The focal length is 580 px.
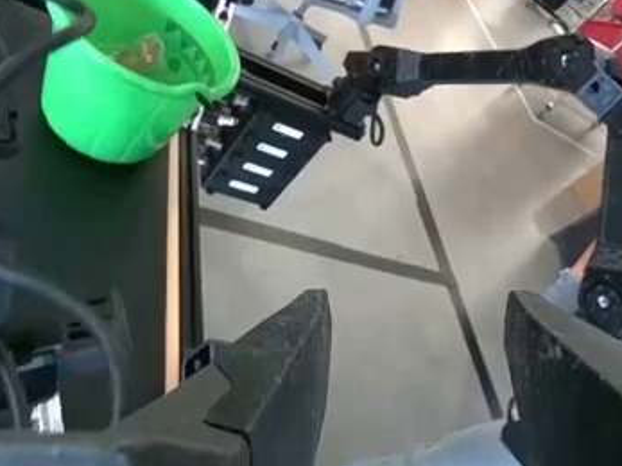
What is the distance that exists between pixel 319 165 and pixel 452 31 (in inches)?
91.81

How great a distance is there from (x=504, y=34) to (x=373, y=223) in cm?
293.6

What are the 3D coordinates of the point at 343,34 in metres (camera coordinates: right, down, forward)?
(0.185, -1.111, 3.229)

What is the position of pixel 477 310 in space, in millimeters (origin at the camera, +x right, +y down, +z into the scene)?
(688, 321, 2339)

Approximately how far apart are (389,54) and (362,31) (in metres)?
2.83

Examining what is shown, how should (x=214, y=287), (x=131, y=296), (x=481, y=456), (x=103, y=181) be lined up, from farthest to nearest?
(x=214, y=287) > (x=481, y=456) > (x=103, y=181) > (x=131, y=296)

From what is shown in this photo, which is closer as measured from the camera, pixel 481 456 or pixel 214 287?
pixel 481 456

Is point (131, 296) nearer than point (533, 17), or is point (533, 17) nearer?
point (131, 296)

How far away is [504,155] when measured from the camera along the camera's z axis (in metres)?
3.52

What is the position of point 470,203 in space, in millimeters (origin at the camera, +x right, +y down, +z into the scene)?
(808, -149, 2867)

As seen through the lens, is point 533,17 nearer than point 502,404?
No

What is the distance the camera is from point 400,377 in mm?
1860

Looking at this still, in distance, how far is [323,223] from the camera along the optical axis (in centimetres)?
212.6

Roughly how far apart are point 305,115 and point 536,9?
5104mm

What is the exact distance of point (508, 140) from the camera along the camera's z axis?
371.6cm

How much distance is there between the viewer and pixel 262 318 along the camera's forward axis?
169.1cm

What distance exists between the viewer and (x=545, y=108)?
435.3 cm

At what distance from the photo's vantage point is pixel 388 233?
2.31m

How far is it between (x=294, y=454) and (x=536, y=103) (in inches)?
186.72

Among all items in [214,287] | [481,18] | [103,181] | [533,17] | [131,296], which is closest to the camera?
[131,296]

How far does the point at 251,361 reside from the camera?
76mm

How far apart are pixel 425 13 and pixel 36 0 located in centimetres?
376.2

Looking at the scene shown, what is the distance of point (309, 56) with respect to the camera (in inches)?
107.83
